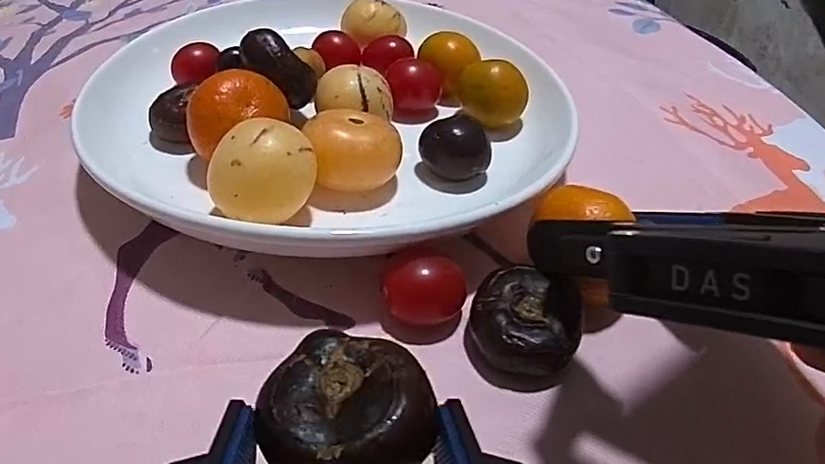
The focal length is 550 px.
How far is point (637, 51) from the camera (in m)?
0.388
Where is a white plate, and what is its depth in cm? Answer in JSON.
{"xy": [106, 130], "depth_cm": 25.0}
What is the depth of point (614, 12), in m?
0.450
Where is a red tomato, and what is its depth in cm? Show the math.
Pixel: (422, 287)
Edge pixels: (381, 283), (467, 295)
Span in the image = sqrt((467 - 381)**2 + (295 - 283)**2) = 87 px
Physical span ~ 3.1 cm
Depth = focal length * physical span / span in the image = 550 * 3.1 / 87 = 19.6 cm
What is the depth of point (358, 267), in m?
0.220
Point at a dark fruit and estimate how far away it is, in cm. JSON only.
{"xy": [348, 427], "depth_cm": 11.2}
